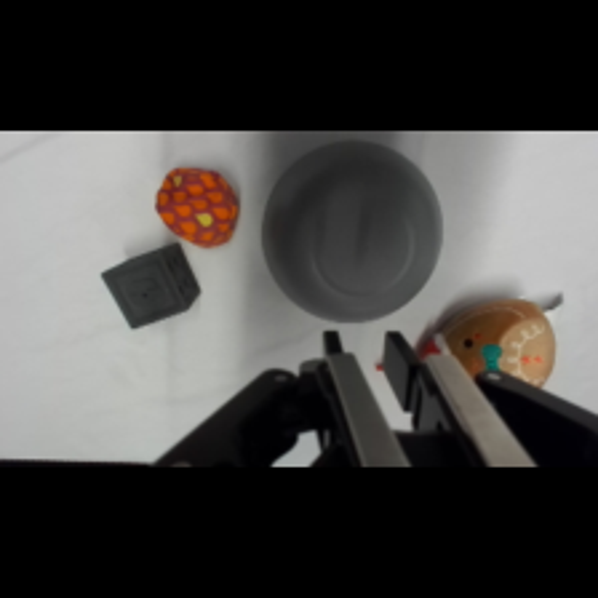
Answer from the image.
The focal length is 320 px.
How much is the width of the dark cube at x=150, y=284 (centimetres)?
6.9 cm
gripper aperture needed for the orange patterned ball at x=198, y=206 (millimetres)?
65 mm
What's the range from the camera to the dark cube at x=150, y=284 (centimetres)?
28.1 cm
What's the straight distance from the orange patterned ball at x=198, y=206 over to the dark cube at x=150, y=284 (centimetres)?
8.0 cm
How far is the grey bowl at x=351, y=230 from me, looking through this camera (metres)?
0.262 m
